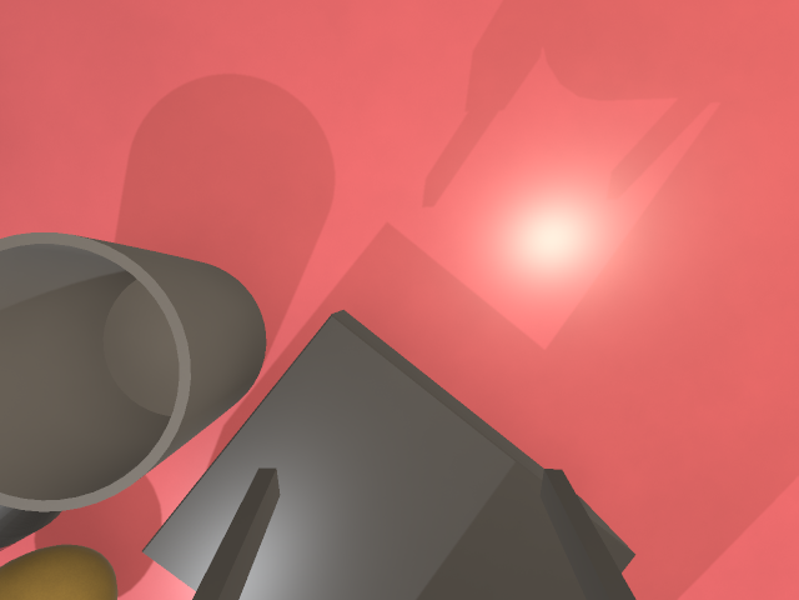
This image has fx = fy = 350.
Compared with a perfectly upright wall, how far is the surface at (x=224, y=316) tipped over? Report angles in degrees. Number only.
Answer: 1
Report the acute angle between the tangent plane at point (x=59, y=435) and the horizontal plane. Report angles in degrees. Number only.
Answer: 89
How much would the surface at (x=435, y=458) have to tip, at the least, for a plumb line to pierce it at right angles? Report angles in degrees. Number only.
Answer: 0
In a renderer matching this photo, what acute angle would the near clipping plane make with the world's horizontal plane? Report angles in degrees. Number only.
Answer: 3
